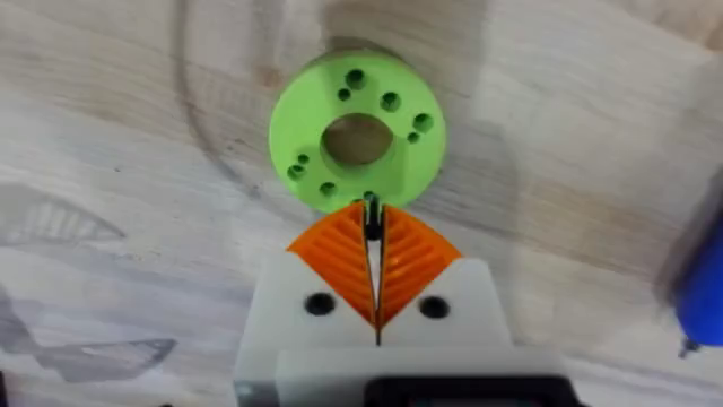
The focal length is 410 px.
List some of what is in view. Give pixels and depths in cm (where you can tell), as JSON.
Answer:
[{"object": "green disc", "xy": [305, 124], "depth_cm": 20.0}, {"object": "small dark screw", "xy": [369, 206]}]

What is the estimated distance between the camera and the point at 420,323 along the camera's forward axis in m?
0.14

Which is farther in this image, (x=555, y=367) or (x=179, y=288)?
(x=179, y=288)

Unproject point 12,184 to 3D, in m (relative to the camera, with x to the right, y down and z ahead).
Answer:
(-0.202, -0.007, 0.236)

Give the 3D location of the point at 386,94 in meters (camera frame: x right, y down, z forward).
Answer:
(0.010, -0.050, 0.199)

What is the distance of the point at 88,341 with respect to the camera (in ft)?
1.01

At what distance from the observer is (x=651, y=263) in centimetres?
28.2

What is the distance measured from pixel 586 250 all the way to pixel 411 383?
21.5cm

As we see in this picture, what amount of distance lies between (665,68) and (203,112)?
0.24 m

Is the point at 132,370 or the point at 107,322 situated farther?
the point at 132,370

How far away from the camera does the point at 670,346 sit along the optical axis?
12.98 inches

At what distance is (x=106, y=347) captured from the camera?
31.2 centimetres

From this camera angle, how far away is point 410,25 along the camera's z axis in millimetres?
196

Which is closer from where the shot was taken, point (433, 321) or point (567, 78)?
point (433, 321)

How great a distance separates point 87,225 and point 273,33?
0.17m

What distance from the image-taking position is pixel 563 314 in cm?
30.6

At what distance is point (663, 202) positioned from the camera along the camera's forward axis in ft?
0.84

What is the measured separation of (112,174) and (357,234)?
0.15m
